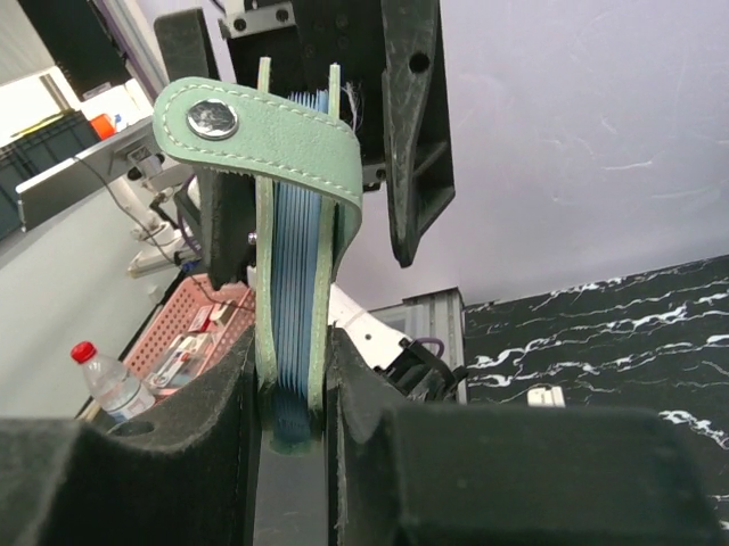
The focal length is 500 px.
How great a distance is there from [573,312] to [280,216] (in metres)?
0.66

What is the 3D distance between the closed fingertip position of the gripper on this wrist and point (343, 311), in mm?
394

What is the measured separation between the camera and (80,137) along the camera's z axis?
2.74 m

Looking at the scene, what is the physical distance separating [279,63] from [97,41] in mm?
632

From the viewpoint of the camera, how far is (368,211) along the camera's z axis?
2.534 feet

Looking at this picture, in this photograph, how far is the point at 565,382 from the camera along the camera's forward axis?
0.61 meters

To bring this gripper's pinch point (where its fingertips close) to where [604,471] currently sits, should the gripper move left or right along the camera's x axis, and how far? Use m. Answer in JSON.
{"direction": "right", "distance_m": 0.036}

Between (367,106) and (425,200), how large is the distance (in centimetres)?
5.3

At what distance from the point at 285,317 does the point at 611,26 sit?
639 millimetres

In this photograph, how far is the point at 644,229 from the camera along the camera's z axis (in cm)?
73.9

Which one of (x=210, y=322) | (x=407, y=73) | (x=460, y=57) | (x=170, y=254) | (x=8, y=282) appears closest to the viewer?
(x=407, y=73)

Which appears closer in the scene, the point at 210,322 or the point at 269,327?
the point at 269,327

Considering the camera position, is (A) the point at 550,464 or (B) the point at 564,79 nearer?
(A) the point at 550,464

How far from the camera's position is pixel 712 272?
67.7cm

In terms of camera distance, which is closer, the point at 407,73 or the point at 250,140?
the point at 250,140

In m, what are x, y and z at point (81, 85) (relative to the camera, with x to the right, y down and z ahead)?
(-0.451, -0.299, 0.747)

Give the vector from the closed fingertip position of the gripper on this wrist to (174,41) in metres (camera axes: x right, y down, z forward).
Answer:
(-0.061, -0.119, 0.058)

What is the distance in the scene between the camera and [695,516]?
3.1 centimetres

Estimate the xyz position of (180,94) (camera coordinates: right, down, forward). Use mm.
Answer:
(-41, -39, 106)

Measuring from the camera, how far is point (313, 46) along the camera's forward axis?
0.22m

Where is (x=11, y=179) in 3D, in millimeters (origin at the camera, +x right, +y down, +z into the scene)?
(-1705, -456, 2232)

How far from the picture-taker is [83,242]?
2.60m

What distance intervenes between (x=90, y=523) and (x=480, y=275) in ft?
2.63

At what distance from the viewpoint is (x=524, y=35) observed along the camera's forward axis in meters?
0.61

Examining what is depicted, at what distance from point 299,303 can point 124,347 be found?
2921mm

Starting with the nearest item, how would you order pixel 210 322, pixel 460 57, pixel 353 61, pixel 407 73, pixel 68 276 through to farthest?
pixel 407 73
pixel 353 61
pixel 460 57
pixel 210 322
pixel 68 276

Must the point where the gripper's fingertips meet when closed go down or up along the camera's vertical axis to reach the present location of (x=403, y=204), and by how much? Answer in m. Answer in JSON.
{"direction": "up", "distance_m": 0.044}
